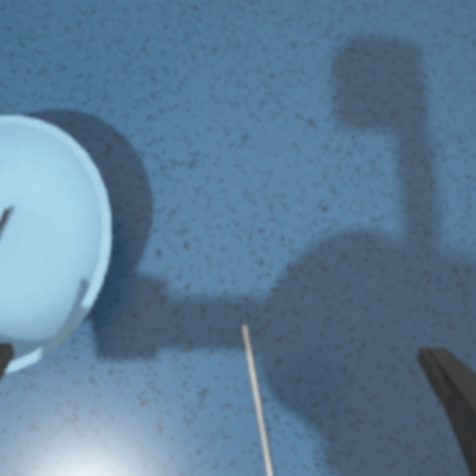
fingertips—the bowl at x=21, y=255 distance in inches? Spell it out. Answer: four inches
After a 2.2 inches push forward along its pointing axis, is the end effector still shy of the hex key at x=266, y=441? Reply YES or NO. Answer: NO
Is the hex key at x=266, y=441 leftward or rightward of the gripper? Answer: right
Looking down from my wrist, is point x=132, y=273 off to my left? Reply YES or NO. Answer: YES
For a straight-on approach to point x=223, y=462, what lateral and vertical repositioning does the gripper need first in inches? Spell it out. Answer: zero inches to the right, then three inches down
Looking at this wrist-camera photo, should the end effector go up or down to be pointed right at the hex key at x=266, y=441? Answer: down
